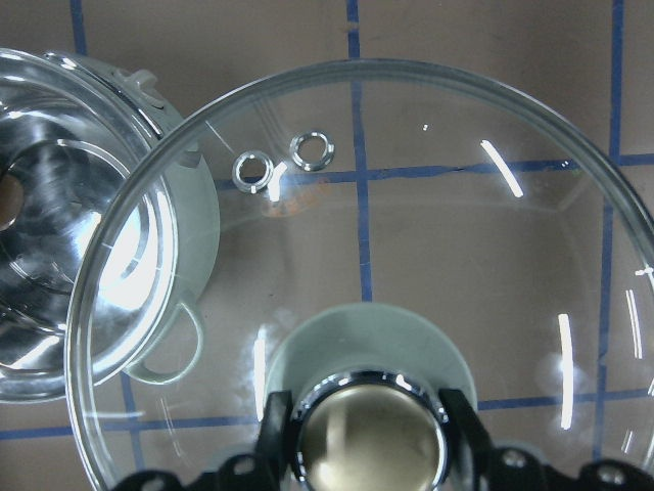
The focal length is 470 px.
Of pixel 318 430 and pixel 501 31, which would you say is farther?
pixel 501 31

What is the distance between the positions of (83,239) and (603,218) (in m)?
0.469

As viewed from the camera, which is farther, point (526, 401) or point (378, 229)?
point (526, 401)

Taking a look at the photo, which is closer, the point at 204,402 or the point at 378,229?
the point at 204,402

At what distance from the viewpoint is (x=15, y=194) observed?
0.395 metres

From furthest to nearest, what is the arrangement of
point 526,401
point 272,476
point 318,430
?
point 526,401 → point 318,430 → point 272,476

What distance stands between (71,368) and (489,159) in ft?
1.214

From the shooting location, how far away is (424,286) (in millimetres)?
456

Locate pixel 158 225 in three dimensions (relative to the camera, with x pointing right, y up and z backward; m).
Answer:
(-0.125, 0.012, -0.338)

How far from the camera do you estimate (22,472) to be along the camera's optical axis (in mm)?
483

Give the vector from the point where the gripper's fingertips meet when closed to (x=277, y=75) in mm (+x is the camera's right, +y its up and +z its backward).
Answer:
(-33, 126, -28)

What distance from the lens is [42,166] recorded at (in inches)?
15.29

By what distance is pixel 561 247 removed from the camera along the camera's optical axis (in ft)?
1.474

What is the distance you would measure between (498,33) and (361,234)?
0.217 m

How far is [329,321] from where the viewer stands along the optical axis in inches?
6.31

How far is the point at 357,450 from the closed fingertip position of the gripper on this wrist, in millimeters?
27

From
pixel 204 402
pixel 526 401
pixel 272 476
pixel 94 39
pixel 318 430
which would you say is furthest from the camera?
pixel 526 401

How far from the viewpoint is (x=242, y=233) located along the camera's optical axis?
1.440ft

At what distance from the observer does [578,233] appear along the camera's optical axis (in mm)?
446

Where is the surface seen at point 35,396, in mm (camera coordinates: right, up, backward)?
(-211, -109, -332)

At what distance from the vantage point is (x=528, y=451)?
0.116 m

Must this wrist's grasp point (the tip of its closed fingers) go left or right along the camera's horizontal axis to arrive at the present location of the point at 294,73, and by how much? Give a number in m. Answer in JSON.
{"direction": "left", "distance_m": 0.026}

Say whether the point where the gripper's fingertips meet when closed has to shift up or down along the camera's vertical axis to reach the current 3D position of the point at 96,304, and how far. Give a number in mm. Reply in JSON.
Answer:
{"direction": "up", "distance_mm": 34}

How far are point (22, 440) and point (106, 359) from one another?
0.716 feet

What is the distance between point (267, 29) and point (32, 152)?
0.727ft

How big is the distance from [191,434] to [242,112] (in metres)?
0.294

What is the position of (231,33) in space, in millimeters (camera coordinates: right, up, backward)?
(-90, 184, -416)
